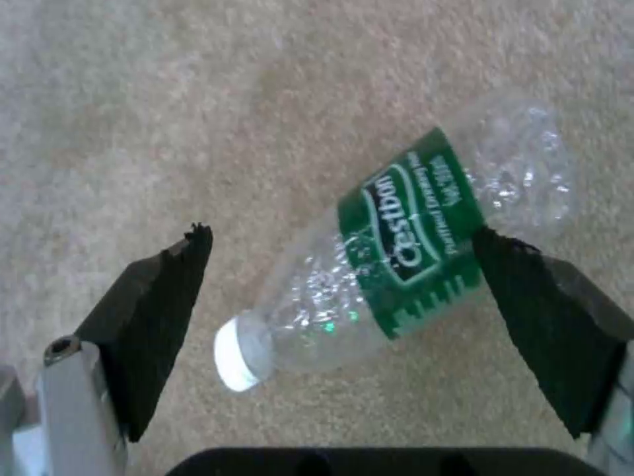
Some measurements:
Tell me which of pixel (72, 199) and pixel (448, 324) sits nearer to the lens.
Pixel (448, 324).
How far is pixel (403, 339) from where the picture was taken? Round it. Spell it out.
Nineteen centimetres.
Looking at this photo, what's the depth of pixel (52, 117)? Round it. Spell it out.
Twenty-three centimetres.
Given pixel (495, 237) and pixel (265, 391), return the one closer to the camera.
Pixel (495, 237).
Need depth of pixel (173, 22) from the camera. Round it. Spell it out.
Twenty-one centimetres.
